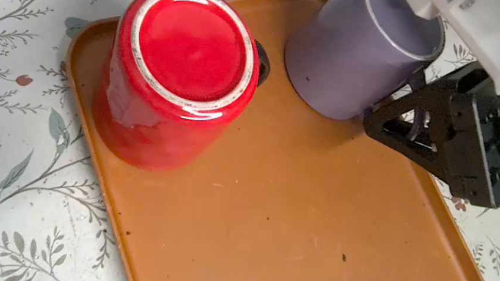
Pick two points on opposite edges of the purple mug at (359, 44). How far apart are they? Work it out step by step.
True size ≈ 7.9 cm
Edge pixels: (326, 3), (396, 90)
Size in the image = √((396 − 326)² + (90 − 3)²) = 112 px
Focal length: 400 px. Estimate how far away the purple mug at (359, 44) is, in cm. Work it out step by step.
Distance from the camera = focal length × true size / size in the image = 400 × 7.9 / 112 = 28.2 cm
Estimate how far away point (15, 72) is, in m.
0.26
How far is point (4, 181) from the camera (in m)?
0.24
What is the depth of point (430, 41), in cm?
27.4
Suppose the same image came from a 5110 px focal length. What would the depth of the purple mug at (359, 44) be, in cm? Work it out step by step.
Distance from the camera = focal length × true size / size in the image = 5110 × 7.9 / 112 = 360.4 cm
